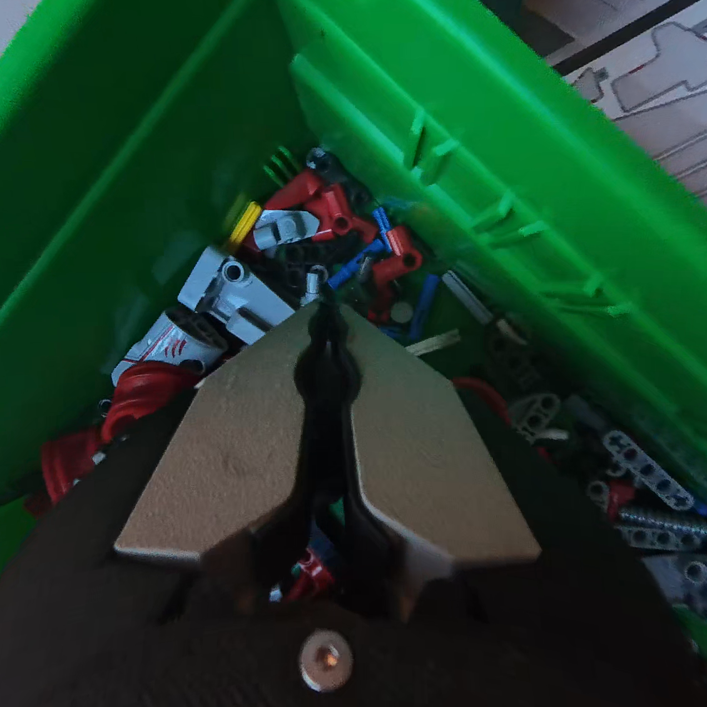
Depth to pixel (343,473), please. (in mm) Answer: 154 mm
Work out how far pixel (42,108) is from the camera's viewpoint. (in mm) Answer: 69 mm
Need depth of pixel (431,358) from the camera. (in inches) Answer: 6.6 in
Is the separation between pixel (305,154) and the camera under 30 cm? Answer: yes
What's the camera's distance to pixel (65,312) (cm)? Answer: 11.2 cm
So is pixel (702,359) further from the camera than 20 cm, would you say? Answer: no
